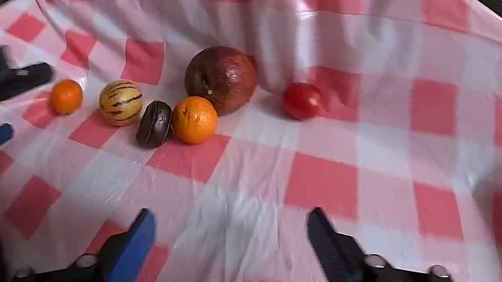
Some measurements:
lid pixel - Not in this picture.
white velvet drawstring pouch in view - False.
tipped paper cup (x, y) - No tipped paper cup visible.
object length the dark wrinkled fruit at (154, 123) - 4 centimeters.
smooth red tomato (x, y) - (303, 100)
